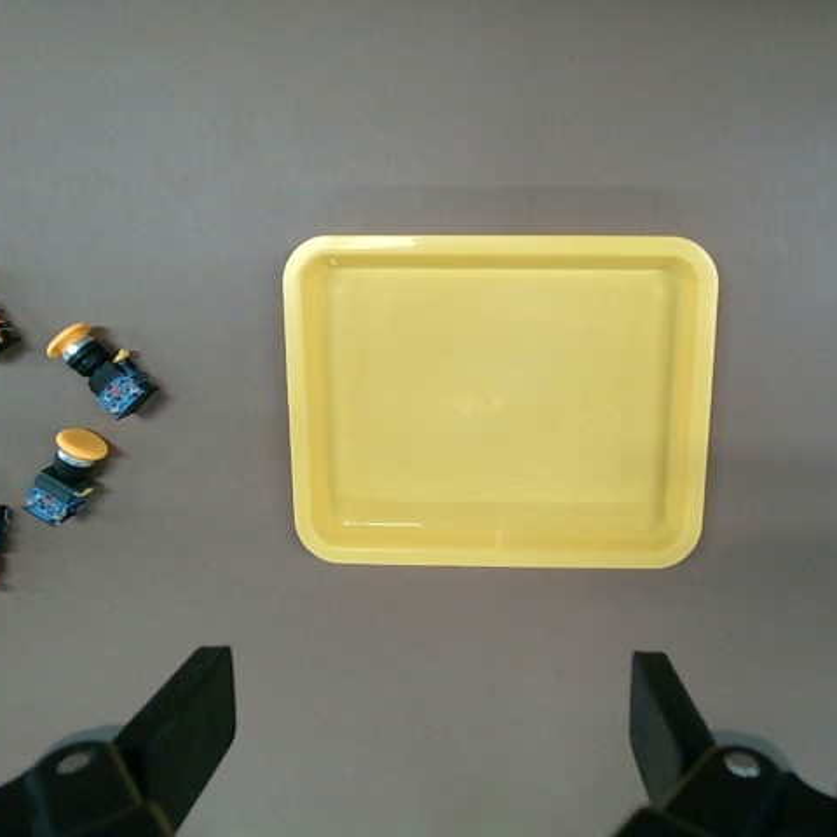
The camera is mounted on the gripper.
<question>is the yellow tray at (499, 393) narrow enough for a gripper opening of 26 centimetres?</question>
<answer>No</answer>
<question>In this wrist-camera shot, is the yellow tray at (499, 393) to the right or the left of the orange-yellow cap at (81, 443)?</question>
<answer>Right</answer>
